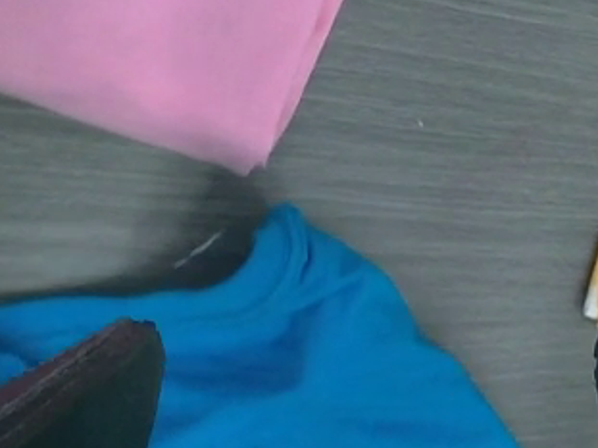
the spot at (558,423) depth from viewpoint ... 384 mm
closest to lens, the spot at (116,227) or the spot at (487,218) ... the spot at (116,227)
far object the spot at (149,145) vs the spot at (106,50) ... the spot at (149,145)
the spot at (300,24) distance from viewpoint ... 269 mm
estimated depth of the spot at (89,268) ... 302 mm
